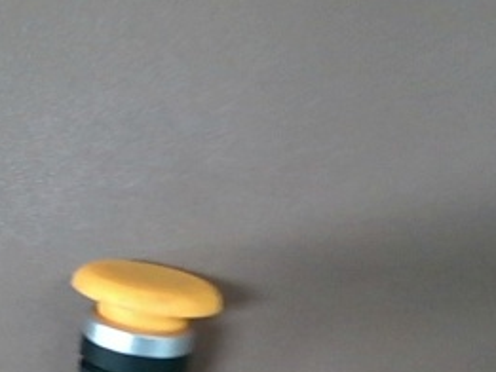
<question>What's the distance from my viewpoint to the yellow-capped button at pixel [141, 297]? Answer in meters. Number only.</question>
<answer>0.186</answer>
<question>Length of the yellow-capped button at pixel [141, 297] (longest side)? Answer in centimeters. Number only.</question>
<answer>3.8</answer>
